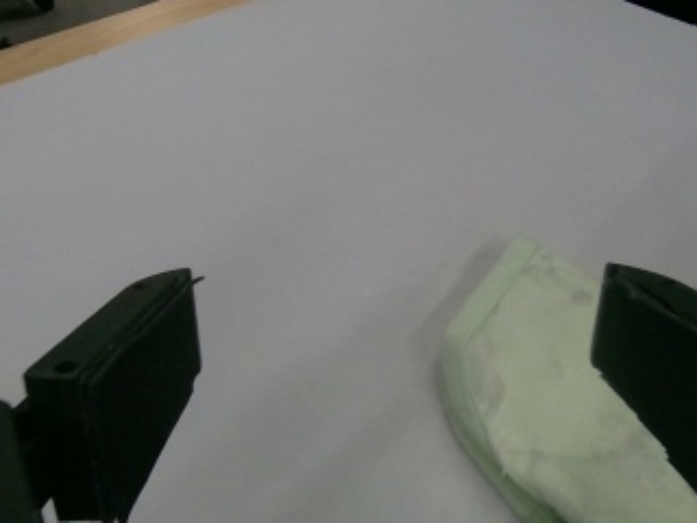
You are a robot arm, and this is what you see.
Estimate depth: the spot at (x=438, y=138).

Roughly 29.8 centimetres.

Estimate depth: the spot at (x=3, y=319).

Roughly 21.0 centimetres.

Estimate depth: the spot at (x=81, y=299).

Roughly 21.7 centimetres.

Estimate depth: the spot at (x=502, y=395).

Roughly 19.4 centimetres.

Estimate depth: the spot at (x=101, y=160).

Roughly 27.7 centimetres.

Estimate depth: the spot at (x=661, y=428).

Roughly 7.7 centimetres.

